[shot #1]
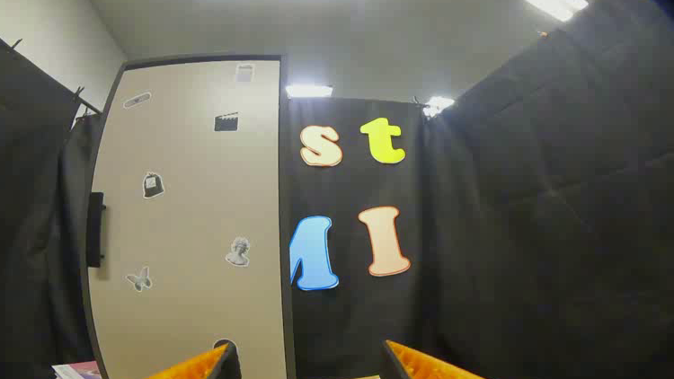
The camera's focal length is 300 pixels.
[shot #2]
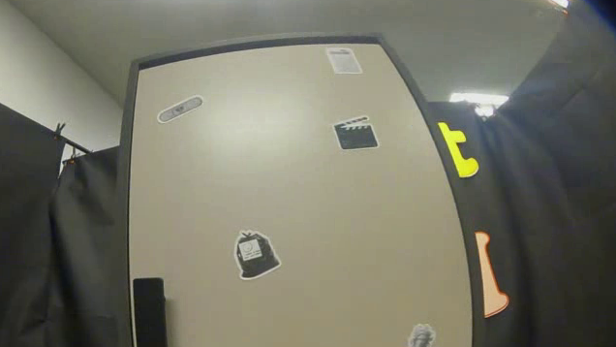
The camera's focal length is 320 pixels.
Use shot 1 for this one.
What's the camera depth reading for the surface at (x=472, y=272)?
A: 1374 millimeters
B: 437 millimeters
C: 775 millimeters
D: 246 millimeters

C

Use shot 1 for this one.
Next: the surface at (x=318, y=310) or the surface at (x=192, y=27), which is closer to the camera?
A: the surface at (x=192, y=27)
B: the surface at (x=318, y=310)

B

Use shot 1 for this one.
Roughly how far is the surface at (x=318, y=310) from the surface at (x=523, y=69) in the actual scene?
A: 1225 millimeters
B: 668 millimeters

A

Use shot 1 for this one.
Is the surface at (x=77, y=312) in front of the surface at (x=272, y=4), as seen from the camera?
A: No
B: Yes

B

